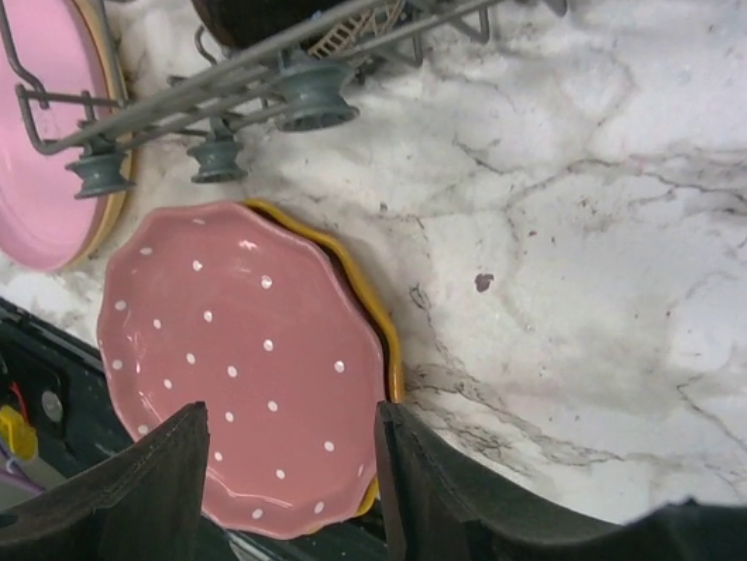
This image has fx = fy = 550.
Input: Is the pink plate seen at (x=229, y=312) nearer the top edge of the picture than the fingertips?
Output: yes
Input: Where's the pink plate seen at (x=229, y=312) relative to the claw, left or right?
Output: left
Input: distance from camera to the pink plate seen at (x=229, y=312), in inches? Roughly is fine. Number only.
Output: 12
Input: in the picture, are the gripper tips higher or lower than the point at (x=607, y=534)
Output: higher
